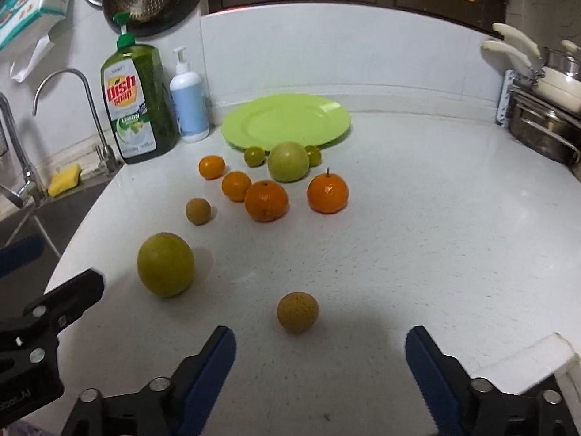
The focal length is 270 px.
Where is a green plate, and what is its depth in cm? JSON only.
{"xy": [307, 120], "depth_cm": 44.9}
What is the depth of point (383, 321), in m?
0.187
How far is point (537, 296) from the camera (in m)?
0.193
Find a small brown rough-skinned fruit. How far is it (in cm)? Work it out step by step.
Position in the image: (298, 309)
Edge pixels: (282, 326), (312, 296)
Size in pixels = √((312 − 282)² + (326 − 296)²) = 42 px
Physical size ≈ 2.7 cm
Distance = focal length × physical size ÷ size in pixels = 270 × 2.7 ÷ 42 = 17.4 cm
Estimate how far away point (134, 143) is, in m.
0.372
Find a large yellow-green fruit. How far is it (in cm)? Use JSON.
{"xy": [165, 258], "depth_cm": 17.6}
